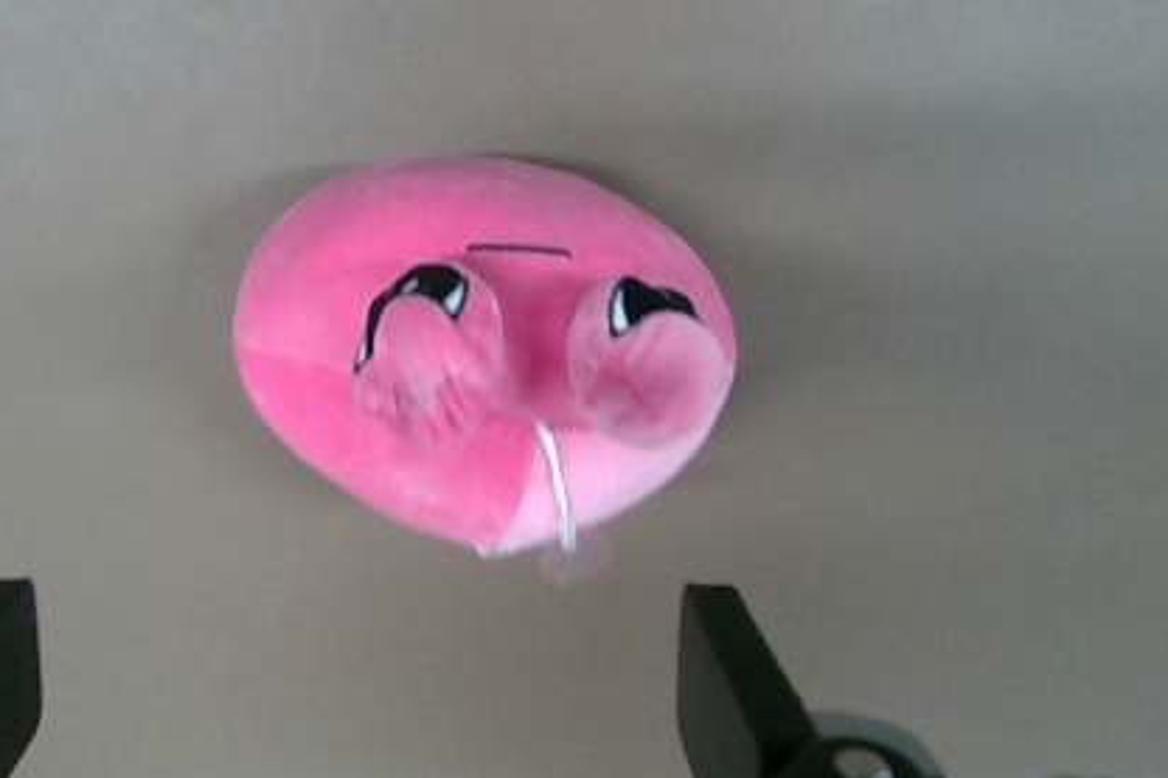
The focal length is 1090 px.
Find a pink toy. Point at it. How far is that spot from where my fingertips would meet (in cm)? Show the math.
Where the fingertips would meet: pixel (358, 648), depth ≈ 16.4 cm
Pink toy: pixel (478, 338), depth ≈ 31.0 cm
Ahead = object depth − fingertip depth = 31.0 − 16.4 = 14.6 cm
Right of the fingertips ≈ 2.5 cm
Down from the fingertips ≈ -3.3 cm
Straight-line distance = √(ahead² + right² + down²) = √(14.6² + 2.5² + (-3.3)²) = 15.2 cm
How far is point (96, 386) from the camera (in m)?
0.500
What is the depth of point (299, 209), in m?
0.425
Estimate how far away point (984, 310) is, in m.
0.499
